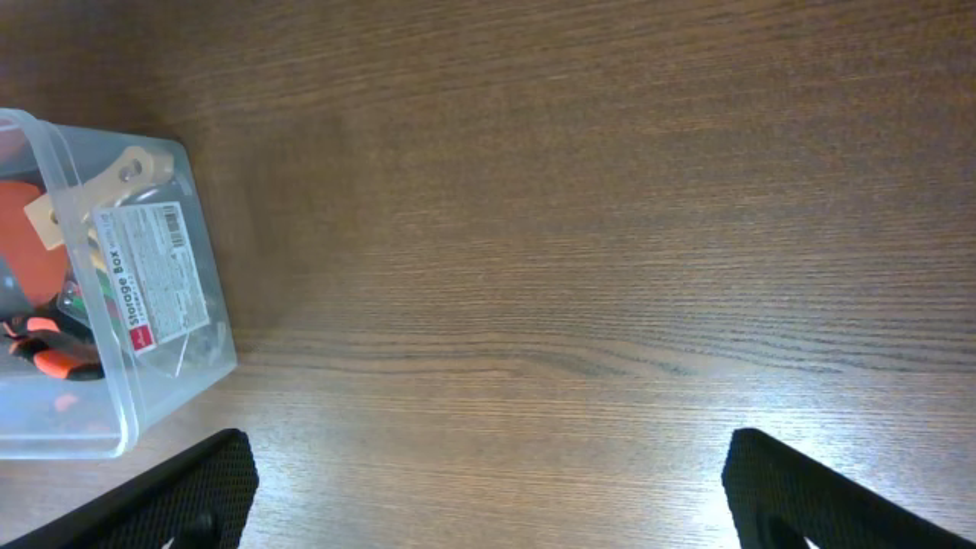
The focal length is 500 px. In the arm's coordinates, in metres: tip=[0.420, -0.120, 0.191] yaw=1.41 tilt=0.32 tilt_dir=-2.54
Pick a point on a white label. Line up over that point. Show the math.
White label: pixel (144, 238)
Where the gripper would land: (562, 266)
Gap right in the image ≈ -0.231 m
Gap up in the image ≈ 0.015 m
Image right, in the arm's axes = (cos(yaw), sin(yaw)) = (cos(1.41), sin(1.41)) = (0.160, 0.987)
Image up, in the arm's axes = (-sin(yaw), cos(yaw)) = (-0.987, 0.160)
Move = gap right × image right + gap up × image up = -0.231 × (0.160, 0.987) + 0.015 × (-0.987, 0.160) = (-0.052, -0.226) m
Goal = tip + move = (0.420, -0.120) + (-0.052, -0.226) = (0.368, -0.346) m
Length of the move = √((-0.052)² + (-0.226)²) = 0.232 m
Lined up already (within 0.02 m)? 0.232 ≥ 0.02, so no
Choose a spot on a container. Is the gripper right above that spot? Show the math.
Container: pixel (113, 310)
Where the gripper would land: (562, 266)
Gap right in the image ≈ -0.222 m
Gap up in the image ≈ -0.018 m
Image right, in the arm's axes = (cos(yaw), sin(yaw)) = (cos(1.41), sin(1.41)) = (0.160, 0.987)
Image up, in the arm's axes = (-sin(yaw), cos(yaw)) = (-0.987, 0.160)
Move = gap right × image right + gap up × image up = -0.222 × (0.160, 0.987) + (-0.018) × (-0.987, 0.160) = (-0.018, -0.222) m
Goal = tip + move = (0.420, -0.120) + (-0.018, -0.222) = (0.402, -0.342) m
Length of the move = √((-0.018)² + (-0.222)²) = 0.223 m
Lined up (within 0.02 m)? 0.223 ≥ 0.02, so no
